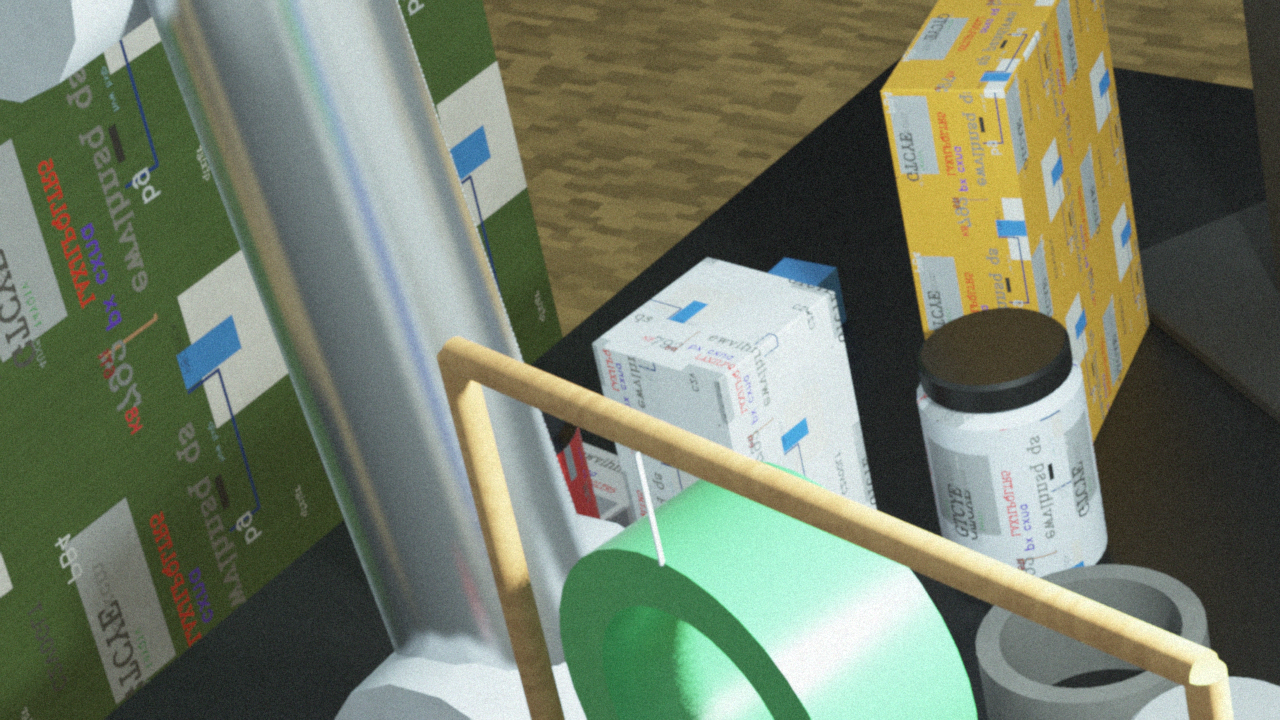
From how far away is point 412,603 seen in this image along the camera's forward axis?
4.310 feet

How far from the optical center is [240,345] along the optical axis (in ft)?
7.29

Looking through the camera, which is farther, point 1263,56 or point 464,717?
point 1263,56

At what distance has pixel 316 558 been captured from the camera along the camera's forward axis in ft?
5.76

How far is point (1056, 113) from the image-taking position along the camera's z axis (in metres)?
1.64

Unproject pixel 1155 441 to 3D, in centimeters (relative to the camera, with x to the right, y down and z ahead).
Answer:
(24.1, 3.8, 170.2)

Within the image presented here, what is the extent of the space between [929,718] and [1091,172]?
2.593ft

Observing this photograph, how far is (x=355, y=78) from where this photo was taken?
4.010 ft

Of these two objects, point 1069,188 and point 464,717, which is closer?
point 464,717

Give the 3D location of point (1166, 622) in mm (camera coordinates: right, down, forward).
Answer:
(221, 110, 1527)

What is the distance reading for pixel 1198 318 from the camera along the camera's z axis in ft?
5.80

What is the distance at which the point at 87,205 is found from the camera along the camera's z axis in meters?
2.10

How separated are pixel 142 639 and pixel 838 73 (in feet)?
5.34

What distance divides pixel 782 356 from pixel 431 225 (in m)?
0.25

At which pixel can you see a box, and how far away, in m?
[1020,176], 1.595 m

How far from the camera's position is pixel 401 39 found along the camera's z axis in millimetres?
1241

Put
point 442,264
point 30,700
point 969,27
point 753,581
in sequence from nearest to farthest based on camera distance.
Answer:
point 753,581
point 442,264
point 969,27
point 30,700

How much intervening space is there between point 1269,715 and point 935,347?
0.31 metres
